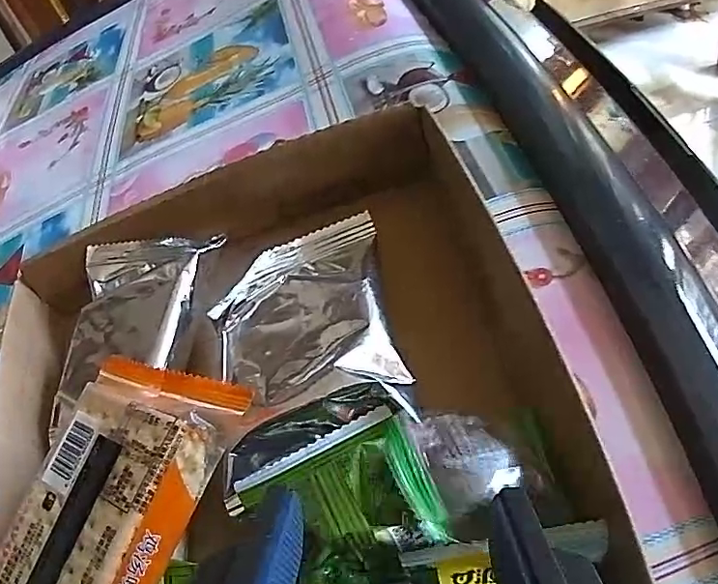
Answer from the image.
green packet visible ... yes
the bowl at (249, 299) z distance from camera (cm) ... not visible
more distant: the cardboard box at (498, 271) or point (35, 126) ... point (35, 126)
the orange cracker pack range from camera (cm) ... 14.9
